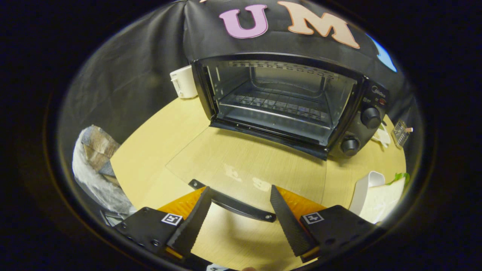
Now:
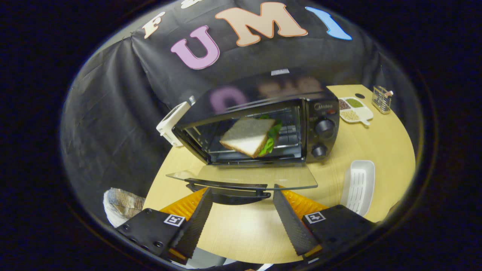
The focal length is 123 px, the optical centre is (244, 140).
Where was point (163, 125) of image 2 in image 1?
[178, 71]
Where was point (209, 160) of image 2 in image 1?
[215, 114]
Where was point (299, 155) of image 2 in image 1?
[324, 143]
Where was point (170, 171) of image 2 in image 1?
[160, 122]
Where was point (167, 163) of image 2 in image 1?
[162, 113]
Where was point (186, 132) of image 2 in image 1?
[207, 70]
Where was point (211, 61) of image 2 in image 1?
[254, 34]
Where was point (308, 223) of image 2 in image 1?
on the gripper
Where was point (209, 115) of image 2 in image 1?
[249, 54]
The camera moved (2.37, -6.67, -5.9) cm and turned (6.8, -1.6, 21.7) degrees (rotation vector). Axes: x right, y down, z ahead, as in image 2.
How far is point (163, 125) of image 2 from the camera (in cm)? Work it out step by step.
Same point in image 1: (178, 71)
Lens distortion: too large to triangulate
Depth ≈ 44.7 cm
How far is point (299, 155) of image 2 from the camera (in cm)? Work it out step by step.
Same point in image 1: (324, 143)
Lens distortion: too large to triangulate
Depth ≈ 25.1 cm
